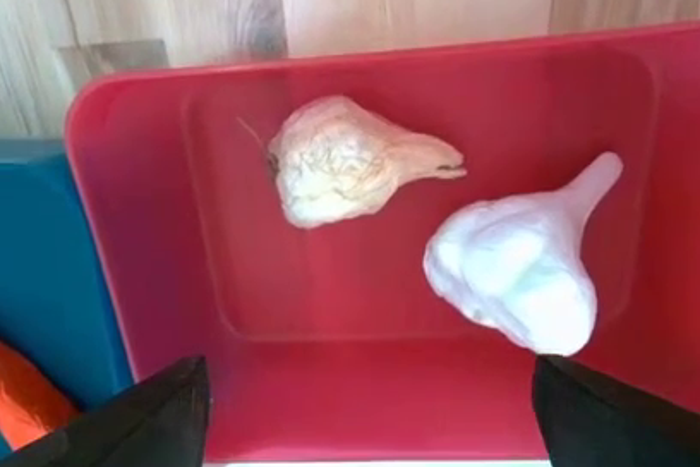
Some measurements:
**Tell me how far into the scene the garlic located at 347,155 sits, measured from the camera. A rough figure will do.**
about 17 centimetres

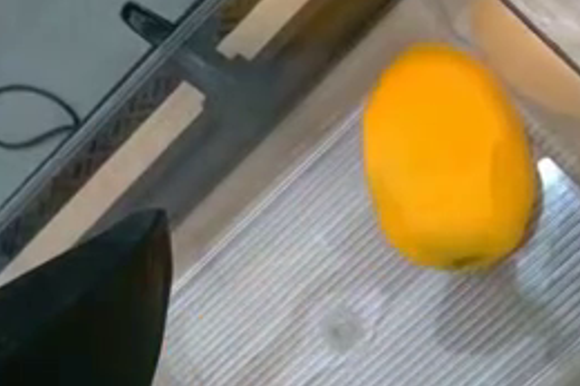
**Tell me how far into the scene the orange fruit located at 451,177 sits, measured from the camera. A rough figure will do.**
about 22 centimetres

